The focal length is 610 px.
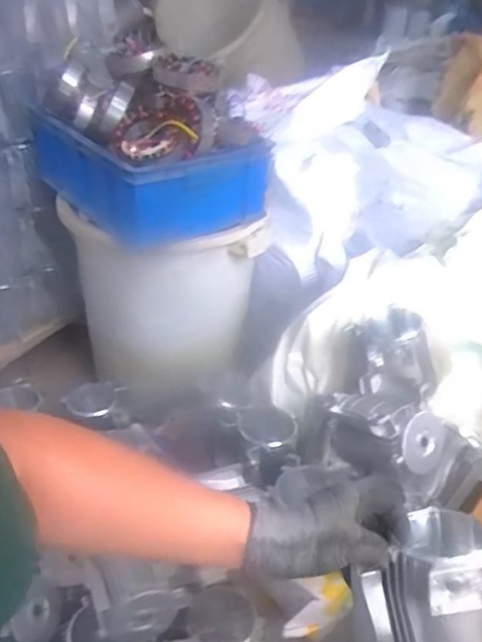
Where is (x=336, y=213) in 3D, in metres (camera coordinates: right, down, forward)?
(0.196, -0.220, 1.235)

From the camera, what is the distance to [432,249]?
4.233 ft

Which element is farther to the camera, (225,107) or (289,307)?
(289,307)

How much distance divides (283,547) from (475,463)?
1.410 ft

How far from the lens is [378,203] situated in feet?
4.67

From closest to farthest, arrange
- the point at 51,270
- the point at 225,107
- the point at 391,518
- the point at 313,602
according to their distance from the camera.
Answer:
the point at 391,518, the point at 313,602, the point at 225,107, the point at 51,270

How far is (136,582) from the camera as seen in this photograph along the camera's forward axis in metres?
0.74

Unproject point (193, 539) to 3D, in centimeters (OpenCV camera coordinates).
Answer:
(-3.9, 18.1, 50.5)

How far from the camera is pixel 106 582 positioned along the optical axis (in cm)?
73.8

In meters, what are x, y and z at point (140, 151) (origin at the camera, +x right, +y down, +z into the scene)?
(-0.148, -0.252, 0.902)

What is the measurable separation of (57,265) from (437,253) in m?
0.78

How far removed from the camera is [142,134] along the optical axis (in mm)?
942

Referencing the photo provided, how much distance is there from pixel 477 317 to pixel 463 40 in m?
1.31

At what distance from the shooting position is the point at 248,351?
147.4 centimetres

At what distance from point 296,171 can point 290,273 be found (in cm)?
21.4

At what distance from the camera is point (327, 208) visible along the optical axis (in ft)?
4.05

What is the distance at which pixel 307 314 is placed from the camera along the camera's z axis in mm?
1043

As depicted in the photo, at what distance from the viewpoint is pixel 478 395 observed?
94.0 centimetres

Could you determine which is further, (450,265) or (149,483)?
(450,265)

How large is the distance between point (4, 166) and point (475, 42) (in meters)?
1.71

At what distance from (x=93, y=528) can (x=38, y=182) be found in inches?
30.56

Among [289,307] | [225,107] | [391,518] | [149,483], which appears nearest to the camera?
[149,483]
